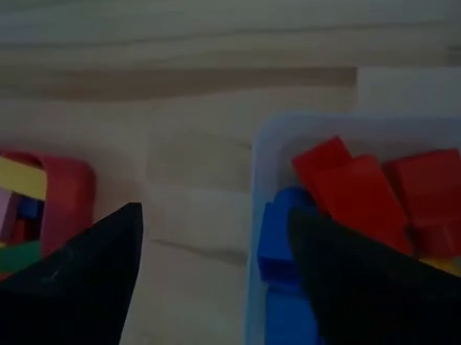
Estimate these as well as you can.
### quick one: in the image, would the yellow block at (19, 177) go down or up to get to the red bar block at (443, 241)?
Down

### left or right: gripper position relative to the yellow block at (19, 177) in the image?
Right

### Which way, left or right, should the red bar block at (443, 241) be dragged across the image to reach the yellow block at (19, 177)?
Left

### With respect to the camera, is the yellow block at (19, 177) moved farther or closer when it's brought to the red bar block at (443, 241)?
Closer

